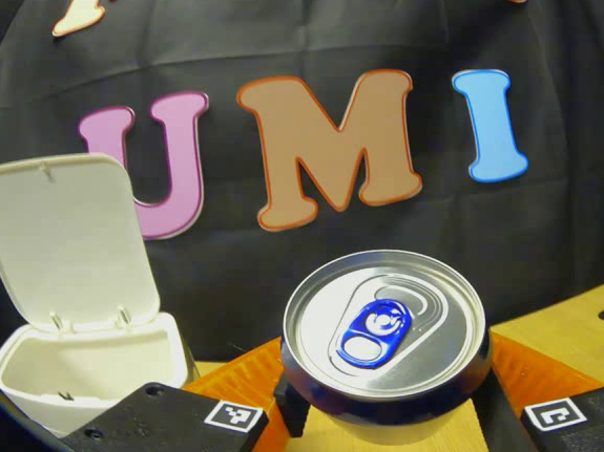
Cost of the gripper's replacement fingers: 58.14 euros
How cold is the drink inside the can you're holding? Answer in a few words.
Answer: Can't tell from a photo.
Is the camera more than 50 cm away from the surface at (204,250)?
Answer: yes
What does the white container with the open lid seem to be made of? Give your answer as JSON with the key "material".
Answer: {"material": "plastic"}
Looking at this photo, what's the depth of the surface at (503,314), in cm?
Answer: 62.4 cm
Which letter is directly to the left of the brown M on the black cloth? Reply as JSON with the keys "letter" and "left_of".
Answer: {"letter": "U", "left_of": "M"}
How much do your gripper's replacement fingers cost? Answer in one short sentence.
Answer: The replacement fingers cost 58.14 euros.
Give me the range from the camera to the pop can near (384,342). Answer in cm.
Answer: 8.8 cm
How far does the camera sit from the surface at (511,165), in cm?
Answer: 55.1 cm
